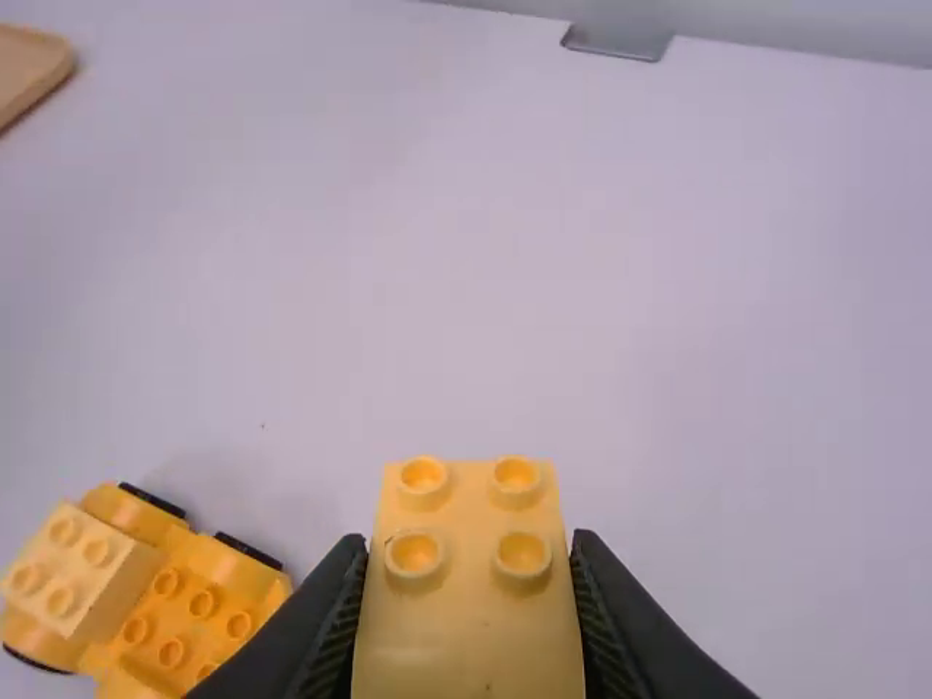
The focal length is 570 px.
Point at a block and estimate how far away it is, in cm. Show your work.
Pixel: (468, 615)
Edge pixels: (366, 578), (570, 578)
Apparent size = 570 − 366 = 204 px
True size ≈ 3.1 cm
Distance from the camera = focal length × true size / apparent size = 570 × 3.1 / 204 = 8.7 cm
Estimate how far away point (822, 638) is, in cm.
17.8
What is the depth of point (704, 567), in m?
0.194
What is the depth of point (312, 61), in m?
0.385
